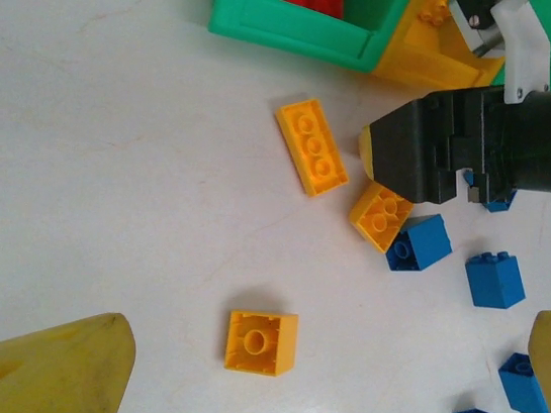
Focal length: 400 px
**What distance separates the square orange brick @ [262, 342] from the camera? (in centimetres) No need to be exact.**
~22 centimetres

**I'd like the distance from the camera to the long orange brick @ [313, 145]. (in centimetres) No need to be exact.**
~28 centimetres

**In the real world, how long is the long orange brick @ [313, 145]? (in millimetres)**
~65 millimetres

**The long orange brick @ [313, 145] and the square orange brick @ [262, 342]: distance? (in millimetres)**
~132 millimetres

